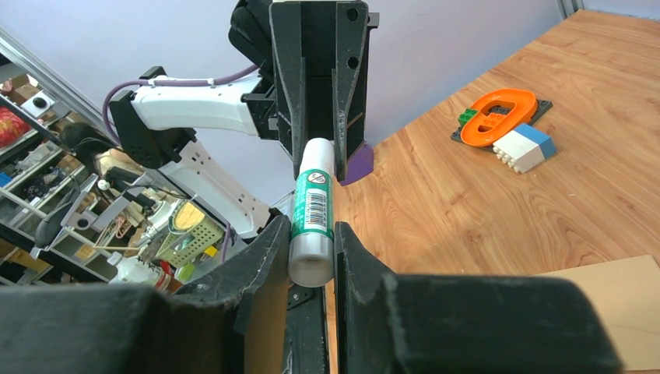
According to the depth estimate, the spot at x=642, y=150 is 42.3 cm from the camera.
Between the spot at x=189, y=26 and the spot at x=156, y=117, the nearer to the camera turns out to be the spot at x=156, y=117.
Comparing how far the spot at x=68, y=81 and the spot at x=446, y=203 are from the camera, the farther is the spot at x=68, y=81.
